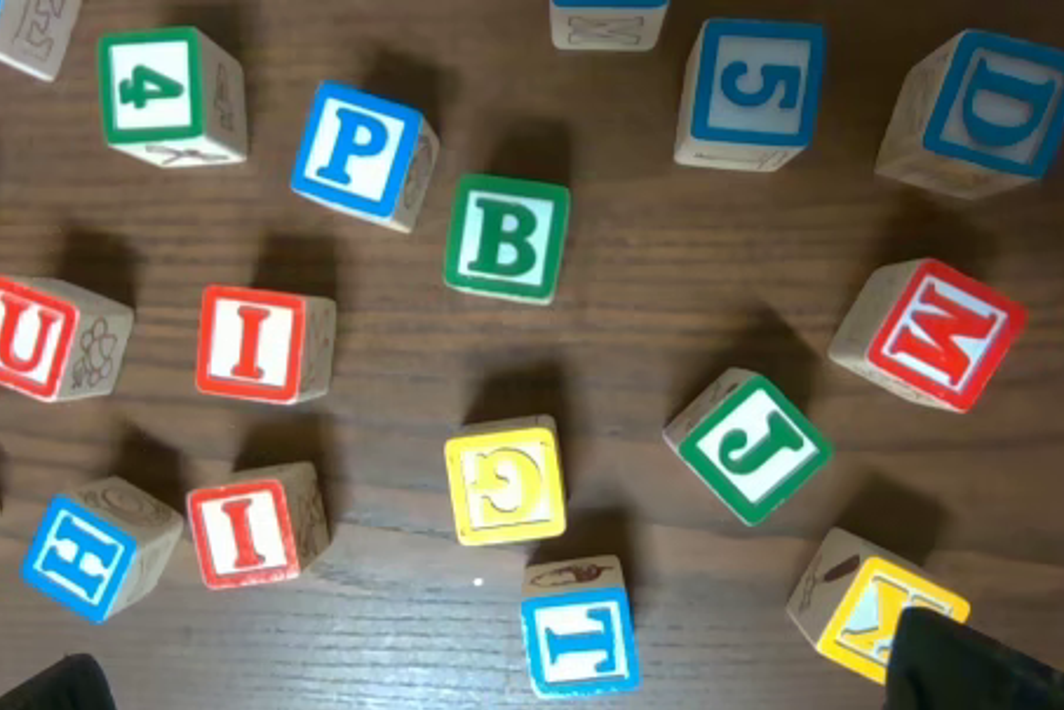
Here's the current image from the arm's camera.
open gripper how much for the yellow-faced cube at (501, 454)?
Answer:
Looks like 3.0 cm.
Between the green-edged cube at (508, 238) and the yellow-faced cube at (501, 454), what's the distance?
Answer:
Just about 5.8 cm.
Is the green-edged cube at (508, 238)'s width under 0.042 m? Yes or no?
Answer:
yes
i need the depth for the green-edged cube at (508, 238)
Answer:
It's 20.2 cm away.
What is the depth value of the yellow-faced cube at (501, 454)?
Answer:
Estimated at 20.8 cm.
